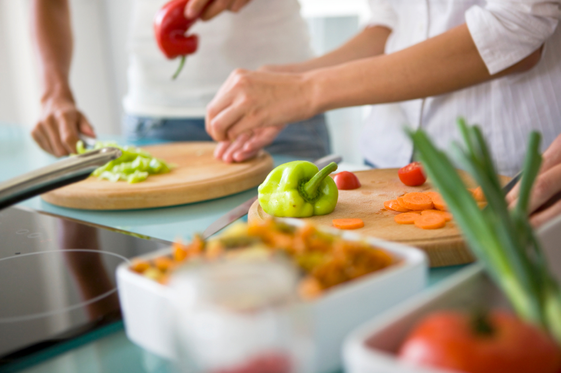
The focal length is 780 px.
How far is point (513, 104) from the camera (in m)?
1.066
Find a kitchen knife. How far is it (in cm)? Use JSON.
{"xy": [250, 202], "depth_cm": 96.4}
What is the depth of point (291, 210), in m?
0.888
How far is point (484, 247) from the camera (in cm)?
55.7
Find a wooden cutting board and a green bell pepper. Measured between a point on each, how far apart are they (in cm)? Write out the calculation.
Wooden cutting board: pixel (384, 222), depth ≈ 85.2 cm
Green bell pepper: pixel (299, 190), depth ≈ 89.9 cm
Difference across the image ≈ 9.9 cm
Depth difference = 89.9 − 85.2 = 4.7 cm
Total distance = √(difference across the image² + depth difference²) = √(9.9² + 4.7²) = 11.0 cm
